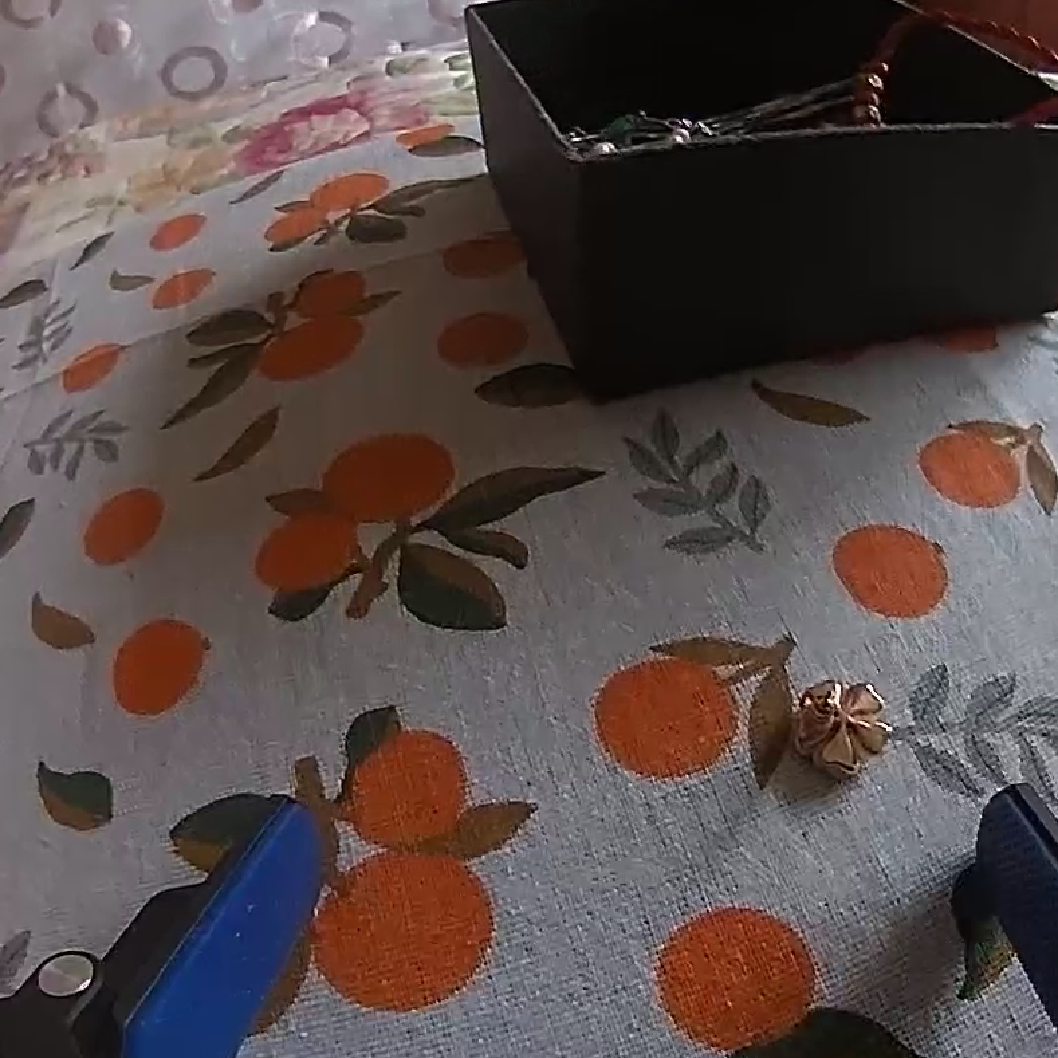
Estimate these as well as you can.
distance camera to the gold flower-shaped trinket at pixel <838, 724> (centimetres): 12.1
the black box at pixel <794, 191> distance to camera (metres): 0.140
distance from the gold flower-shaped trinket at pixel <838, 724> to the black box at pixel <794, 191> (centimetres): 9.5
